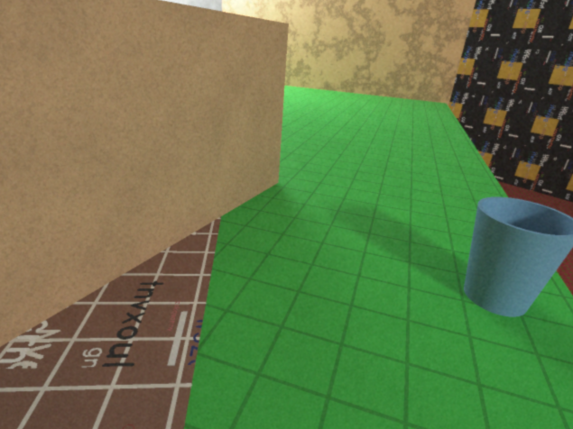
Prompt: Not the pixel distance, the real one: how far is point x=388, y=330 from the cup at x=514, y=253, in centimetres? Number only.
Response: 11.4

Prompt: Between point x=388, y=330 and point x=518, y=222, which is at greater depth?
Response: point x=518, y=222

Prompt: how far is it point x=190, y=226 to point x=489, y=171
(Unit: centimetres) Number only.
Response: 60.0

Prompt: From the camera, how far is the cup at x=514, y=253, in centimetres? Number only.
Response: 27.5

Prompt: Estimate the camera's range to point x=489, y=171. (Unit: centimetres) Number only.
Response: 69.8

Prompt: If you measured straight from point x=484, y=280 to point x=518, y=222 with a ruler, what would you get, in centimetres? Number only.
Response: 7.0

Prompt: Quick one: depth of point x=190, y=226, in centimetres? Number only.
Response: 38.7

